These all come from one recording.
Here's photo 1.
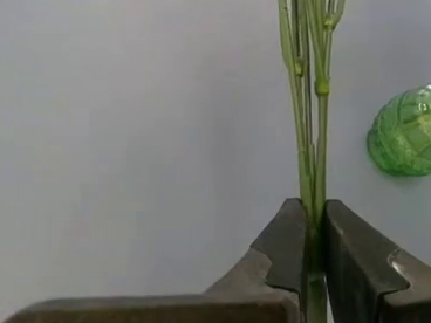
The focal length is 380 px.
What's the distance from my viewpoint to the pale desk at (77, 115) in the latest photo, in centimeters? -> 27.4
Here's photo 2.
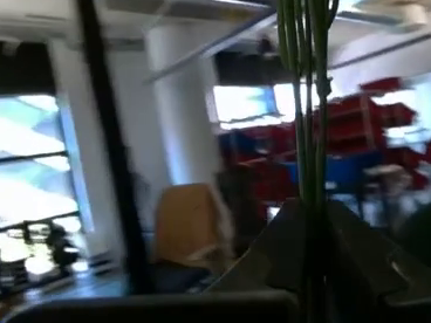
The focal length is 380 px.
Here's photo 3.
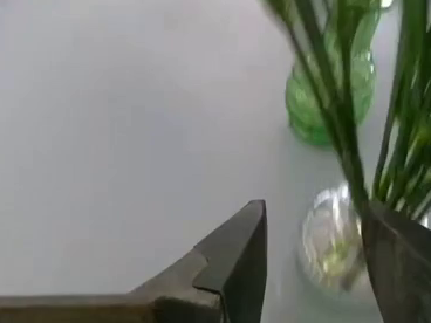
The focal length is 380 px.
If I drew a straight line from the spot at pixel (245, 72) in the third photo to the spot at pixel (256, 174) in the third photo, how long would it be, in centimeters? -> 14.1
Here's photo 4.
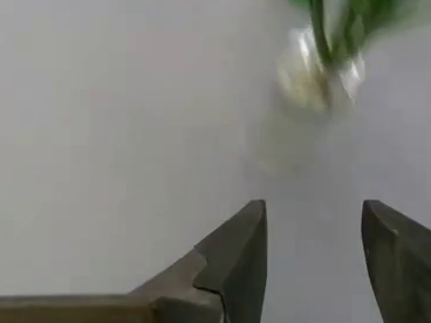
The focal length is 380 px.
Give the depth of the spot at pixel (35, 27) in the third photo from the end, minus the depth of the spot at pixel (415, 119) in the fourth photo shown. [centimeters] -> 376.0
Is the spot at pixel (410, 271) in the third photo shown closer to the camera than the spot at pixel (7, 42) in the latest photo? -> yes
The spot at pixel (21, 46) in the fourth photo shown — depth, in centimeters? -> 29.6
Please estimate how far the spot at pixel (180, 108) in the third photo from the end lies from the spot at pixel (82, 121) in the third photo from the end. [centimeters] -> 101.5
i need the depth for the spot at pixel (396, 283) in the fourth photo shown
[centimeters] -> 7.7
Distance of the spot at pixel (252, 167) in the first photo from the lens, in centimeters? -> 29.5
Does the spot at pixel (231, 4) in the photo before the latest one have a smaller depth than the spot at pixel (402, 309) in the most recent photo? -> no
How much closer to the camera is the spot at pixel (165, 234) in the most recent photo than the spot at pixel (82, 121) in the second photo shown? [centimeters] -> 395.7
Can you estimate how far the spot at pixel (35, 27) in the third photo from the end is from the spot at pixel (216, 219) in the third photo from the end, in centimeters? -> 290.7
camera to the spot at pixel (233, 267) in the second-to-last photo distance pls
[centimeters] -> 6.8
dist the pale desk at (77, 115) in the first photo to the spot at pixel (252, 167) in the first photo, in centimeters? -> 12.8
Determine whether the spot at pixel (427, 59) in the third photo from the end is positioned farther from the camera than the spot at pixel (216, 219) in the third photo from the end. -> yes
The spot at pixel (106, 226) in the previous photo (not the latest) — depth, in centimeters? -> 27.1
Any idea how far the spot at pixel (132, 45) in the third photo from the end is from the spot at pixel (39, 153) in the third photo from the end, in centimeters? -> 154.4
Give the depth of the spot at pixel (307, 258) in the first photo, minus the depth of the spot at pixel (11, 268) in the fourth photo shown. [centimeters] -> -17.6
